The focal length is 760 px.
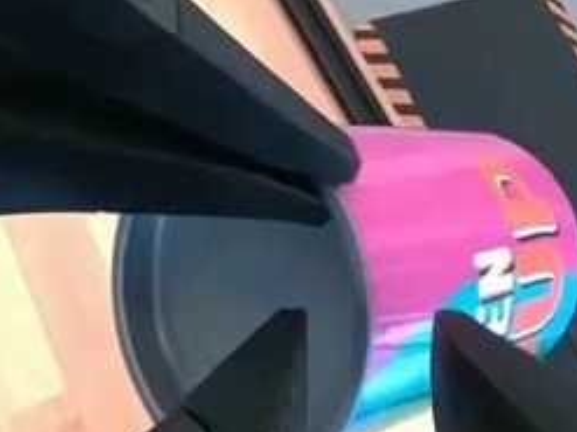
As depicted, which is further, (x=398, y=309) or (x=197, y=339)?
(x=197, y=339)

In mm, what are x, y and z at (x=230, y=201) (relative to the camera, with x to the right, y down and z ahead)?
(-8, -2, 108)

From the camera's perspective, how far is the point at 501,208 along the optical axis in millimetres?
140

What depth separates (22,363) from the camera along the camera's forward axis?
443mm

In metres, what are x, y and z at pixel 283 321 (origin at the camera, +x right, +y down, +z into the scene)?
(-0.001, 0.014, 0.102)

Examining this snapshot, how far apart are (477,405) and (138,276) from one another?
0.08 metres

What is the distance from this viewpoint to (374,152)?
0.416 ft

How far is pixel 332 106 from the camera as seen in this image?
1.771 ft

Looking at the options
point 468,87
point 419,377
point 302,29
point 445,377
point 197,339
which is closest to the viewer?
point 445,377

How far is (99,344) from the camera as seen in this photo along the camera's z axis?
45.3 centimetres

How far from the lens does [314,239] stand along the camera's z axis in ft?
0.41

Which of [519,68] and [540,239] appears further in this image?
[519,68]

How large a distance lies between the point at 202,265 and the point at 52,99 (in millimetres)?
51

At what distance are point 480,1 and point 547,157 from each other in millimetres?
390

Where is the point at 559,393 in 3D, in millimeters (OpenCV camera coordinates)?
(28, 19, 78)

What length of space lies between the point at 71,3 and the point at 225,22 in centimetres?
48.4

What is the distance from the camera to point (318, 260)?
0.407 ft

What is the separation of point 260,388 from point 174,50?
0.04 m

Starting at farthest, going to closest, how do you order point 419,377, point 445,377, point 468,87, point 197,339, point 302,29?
point 468,87
point 302,29
point 197,339
point 419,377
point 445,377

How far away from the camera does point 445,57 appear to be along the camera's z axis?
5.186ft

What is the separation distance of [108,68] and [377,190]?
0.157 feet

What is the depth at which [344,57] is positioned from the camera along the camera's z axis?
0.54m
